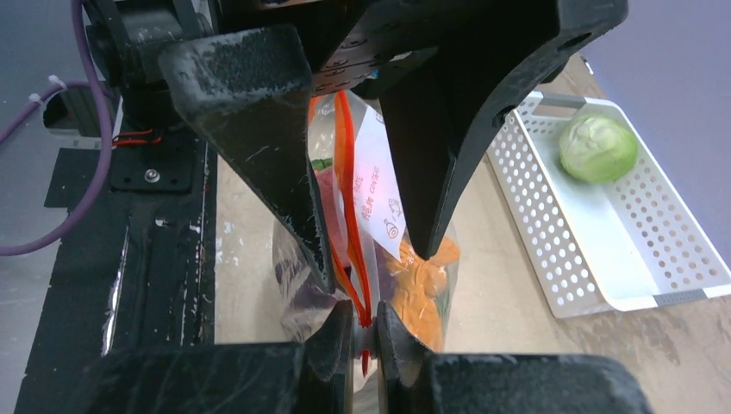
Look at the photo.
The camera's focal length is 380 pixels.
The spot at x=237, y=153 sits 0.079 meters from the camera.
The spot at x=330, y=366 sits 0.073 meters from the camera.
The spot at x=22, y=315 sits 0.281 meters from the camera.
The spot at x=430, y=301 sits 0.263 meters from the camera.
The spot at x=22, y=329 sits 0.277 meters from the camera.
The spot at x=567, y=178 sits 0.554 meters from the camera.
